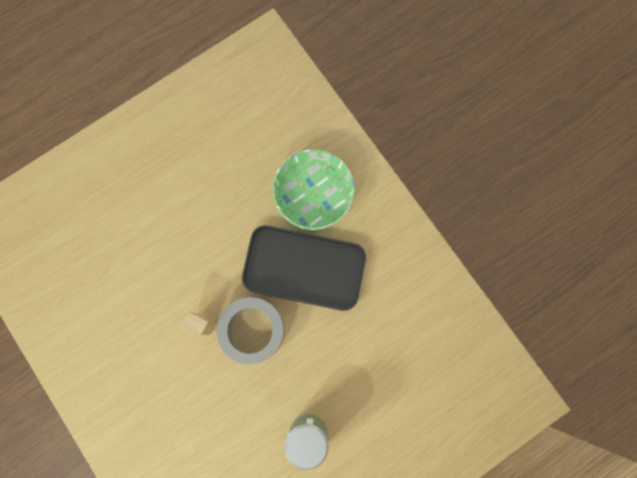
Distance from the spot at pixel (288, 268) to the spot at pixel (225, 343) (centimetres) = 17.0
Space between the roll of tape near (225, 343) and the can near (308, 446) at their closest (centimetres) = 11.0
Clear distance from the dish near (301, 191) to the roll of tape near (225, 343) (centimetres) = 14.0
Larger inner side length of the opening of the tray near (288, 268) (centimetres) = 20.0
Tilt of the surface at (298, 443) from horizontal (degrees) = 0
